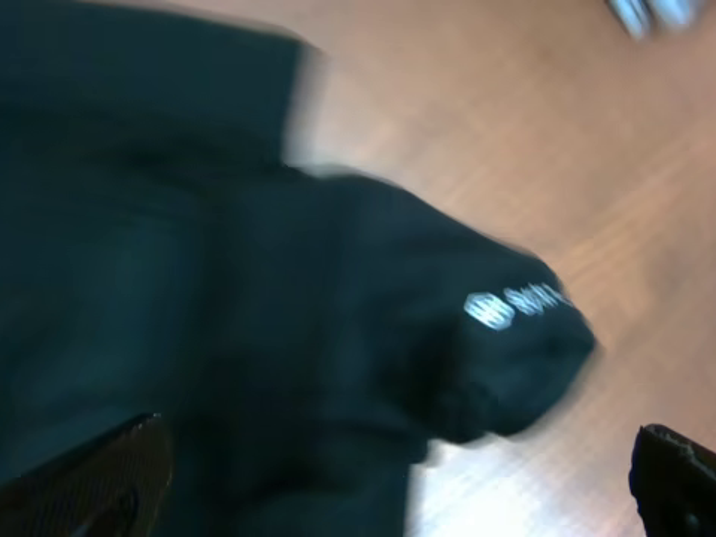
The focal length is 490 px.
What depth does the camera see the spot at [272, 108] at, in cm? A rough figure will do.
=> 28 cm.
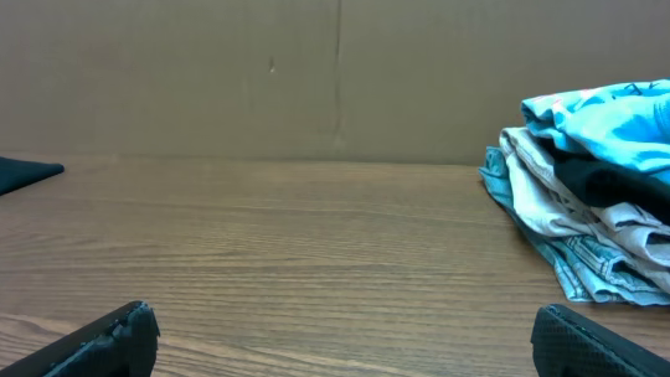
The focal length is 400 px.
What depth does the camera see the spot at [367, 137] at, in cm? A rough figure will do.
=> 63 cm.
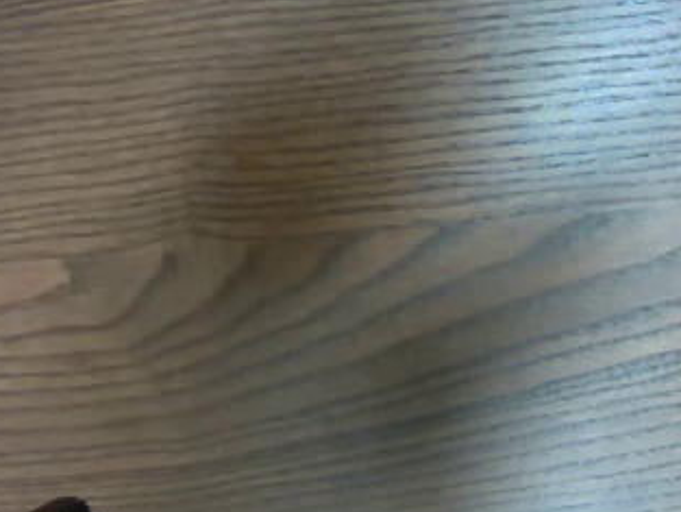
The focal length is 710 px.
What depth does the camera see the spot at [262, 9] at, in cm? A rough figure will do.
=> 23 cm.
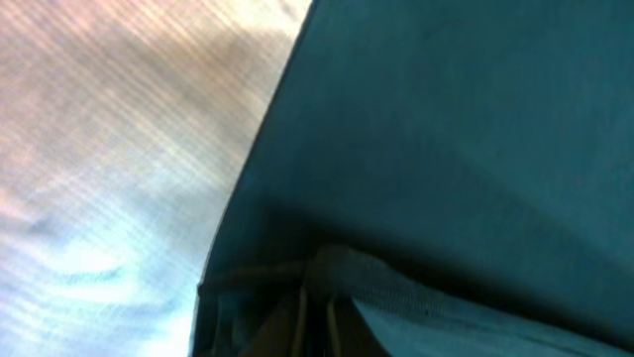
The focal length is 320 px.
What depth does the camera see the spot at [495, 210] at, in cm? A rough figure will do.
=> 18 cm.
